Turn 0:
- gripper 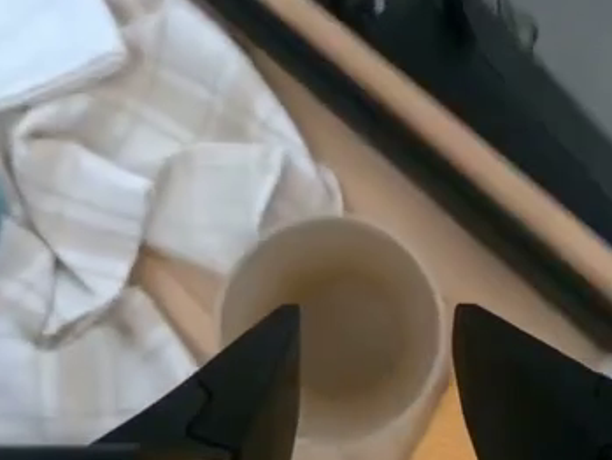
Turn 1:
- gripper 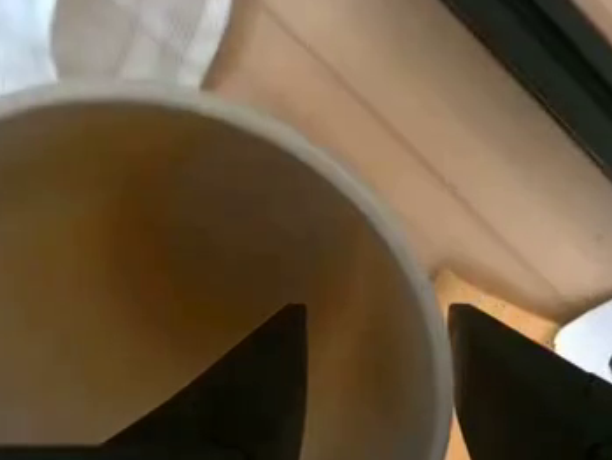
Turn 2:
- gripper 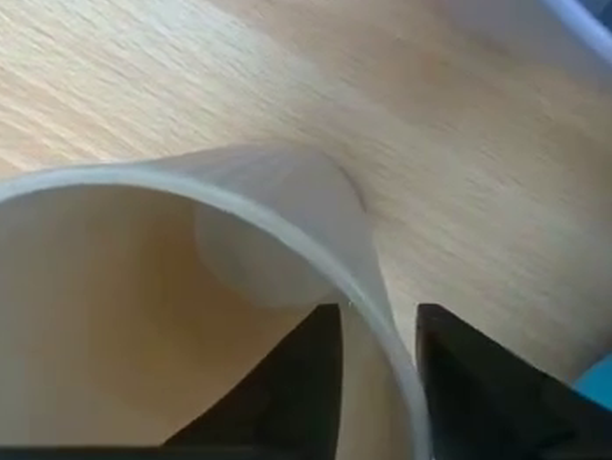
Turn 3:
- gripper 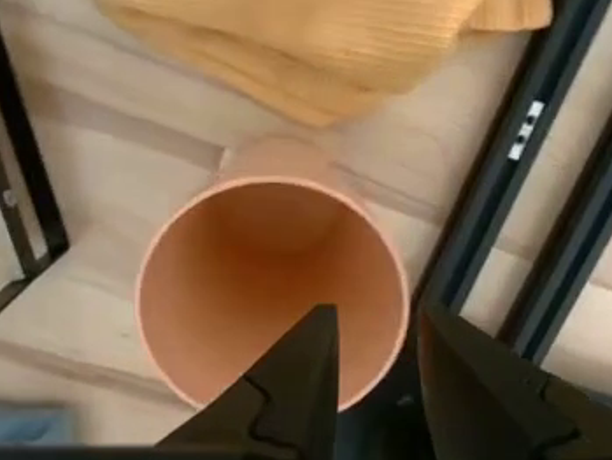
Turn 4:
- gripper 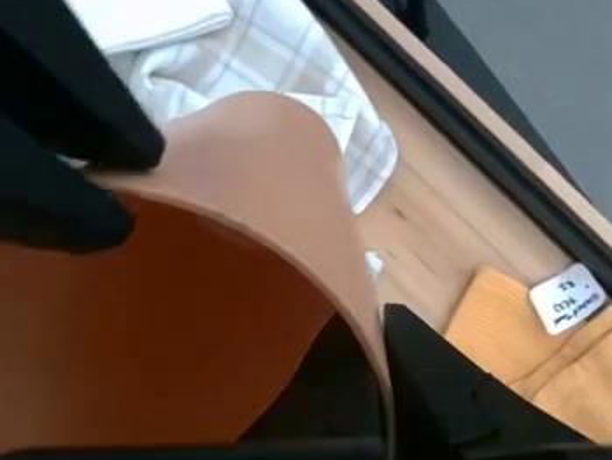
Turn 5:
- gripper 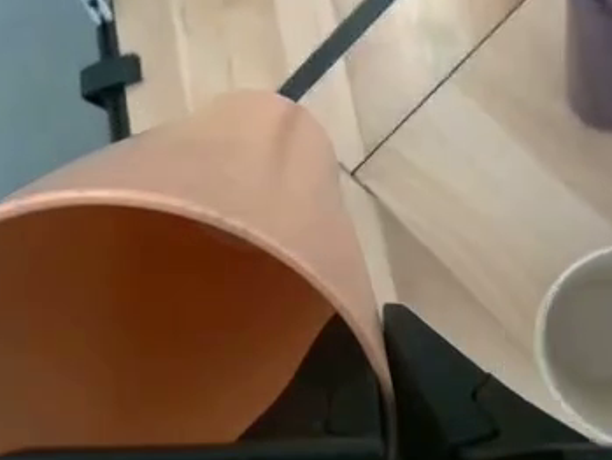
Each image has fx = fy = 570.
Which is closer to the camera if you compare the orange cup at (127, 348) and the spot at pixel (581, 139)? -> orange cup at (127, 348)
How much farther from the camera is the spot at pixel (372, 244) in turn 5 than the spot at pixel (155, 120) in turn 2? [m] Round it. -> 0.24
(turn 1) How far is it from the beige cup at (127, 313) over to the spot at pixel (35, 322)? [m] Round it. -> 0.03
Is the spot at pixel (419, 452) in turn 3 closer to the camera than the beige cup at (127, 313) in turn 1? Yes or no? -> no
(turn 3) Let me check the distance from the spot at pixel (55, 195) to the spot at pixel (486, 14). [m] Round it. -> 0.22
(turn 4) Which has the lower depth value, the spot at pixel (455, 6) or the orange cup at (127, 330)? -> orange cup at (127, 330)
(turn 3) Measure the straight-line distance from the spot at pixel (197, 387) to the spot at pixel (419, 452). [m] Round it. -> 0.12
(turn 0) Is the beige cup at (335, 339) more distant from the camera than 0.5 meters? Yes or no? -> no
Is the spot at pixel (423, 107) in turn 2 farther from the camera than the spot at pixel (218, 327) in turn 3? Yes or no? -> no
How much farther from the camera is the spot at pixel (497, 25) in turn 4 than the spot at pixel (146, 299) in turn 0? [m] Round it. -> 1.01
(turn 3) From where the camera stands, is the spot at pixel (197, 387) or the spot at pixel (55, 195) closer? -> spot at pixel (197, 387)
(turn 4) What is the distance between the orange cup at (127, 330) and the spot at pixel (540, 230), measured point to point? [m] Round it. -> 0.34
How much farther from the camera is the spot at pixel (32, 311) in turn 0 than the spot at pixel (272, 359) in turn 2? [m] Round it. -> 0.22
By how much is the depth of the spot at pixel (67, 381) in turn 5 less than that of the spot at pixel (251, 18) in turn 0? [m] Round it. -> 0.21
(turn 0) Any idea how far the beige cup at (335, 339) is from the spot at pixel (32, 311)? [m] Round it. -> 0.17
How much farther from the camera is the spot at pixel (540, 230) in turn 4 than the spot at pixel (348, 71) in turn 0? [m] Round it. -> 0.09
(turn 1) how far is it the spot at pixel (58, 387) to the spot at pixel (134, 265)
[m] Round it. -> 0.04
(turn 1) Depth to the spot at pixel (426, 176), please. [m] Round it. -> 0.17
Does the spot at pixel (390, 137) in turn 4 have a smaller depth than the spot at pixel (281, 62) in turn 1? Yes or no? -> no
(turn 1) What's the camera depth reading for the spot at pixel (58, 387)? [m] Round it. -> 0.12
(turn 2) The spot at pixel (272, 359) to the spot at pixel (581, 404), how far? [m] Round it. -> 0.04
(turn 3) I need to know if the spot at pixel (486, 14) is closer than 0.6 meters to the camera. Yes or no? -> yes
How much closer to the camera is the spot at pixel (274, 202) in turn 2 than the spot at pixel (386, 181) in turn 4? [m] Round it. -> 0.34
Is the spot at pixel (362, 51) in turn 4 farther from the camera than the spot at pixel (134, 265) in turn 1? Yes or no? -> yes
